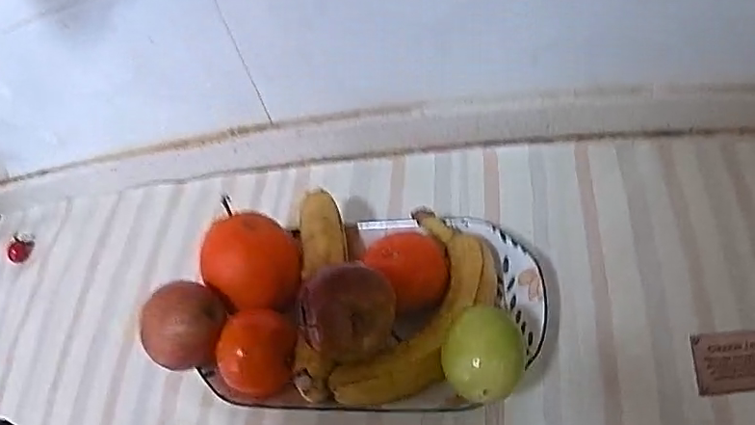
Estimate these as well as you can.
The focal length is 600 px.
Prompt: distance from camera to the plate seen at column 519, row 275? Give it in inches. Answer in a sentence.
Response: The camera is separated from the plate seen at column 519, row 275 by 17.3 in.

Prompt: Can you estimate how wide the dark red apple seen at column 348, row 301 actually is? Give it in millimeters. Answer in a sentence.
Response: To grasp the dark red apple seen at column 348, row 301, the gripper must open about 60 mm.

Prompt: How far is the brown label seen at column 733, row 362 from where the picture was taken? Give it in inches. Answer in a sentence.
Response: The depth of the brown label seen at column 733, row 362 is 15.5 in.

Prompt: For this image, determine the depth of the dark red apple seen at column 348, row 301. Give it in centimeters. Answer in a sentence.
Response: From where the picture was taken, the dark red apple seen at column 348, row 301 is about 36.5 cm away.

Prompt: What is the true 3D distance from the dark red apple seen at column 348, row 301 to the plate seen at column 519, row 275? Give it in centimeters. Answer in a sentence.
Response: The 3D distance between the dark red apple seen at column 348, row 301 and the plate seen at column 519, row 275 comes to 13.9 cm.

